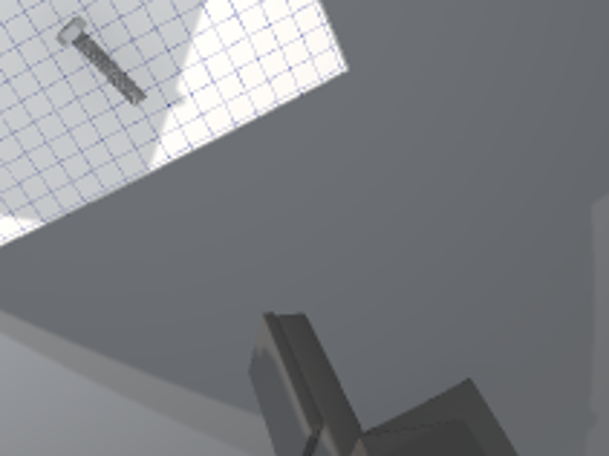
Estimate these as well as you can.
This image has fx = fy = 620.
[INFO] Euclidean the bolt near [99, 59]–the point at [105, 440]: 123.6cm
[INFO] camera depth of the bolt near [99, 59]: 24.2cm
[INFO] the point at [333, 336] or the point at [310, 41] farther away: the point at [333, 336]
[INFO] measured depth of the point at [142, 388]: 124.1cm
